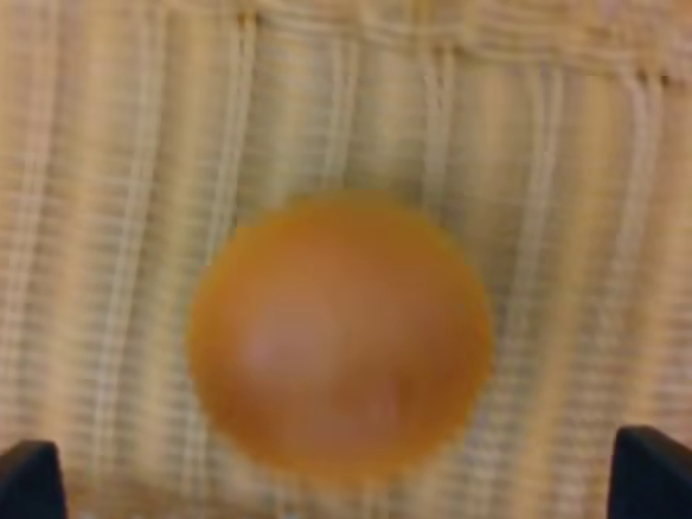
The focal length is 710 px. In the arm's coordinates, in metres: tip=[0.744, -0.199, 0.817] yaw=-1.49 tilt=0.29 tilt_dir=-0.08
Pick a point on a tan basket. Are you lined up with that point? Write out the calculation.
Tan basket: pixel (111, 133)
Where the gripper would land: (312, 368)
Offset right in the picture ≈ -0.053 m
Offset up in the picture ≈ 0.064 m
Picture right, in the arm's axes = (cos(yaw), sin(yaw)) = (cos(-1.49), sin(-1.49)) = (0.081, -0.997)
Picture up, in the arm's axes = (-sin(yaw), cos(yaw)) = (0.997, 0.081)
Move = offset right × picture right + offset up × picture up = -0.053 × (0.081, -0.997) + 0.064 × (0.997, 0.081) = (0.060, 0.058) m
Target = tip + move = (0.744, -0.199) + (0.060, 0.058) = (0.804, -0.141) m
Distance to move = √(0.060² + 0.058²) = 0.083 m
Lined up (within 0.02 m)? 0.083 ≥ 0.02, so no
